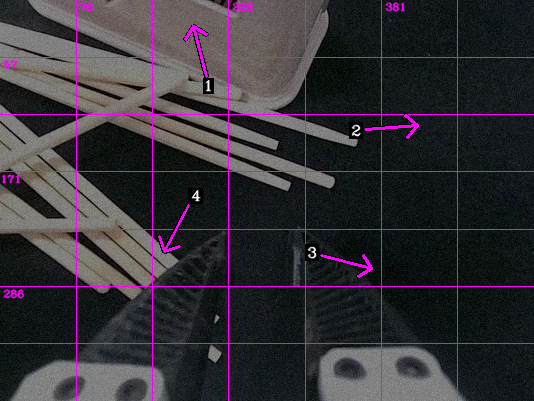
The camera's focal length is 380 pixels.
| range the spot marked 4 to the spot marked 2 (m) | 0.14 |
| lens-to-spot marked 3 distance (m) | 0.17 |
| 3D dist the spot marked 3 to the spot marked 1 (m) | 0.13 |
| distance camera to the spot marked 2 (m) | 0.19 |
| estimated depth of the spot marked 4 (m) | 0.17 |
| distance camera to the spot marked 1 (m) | 0.15 |
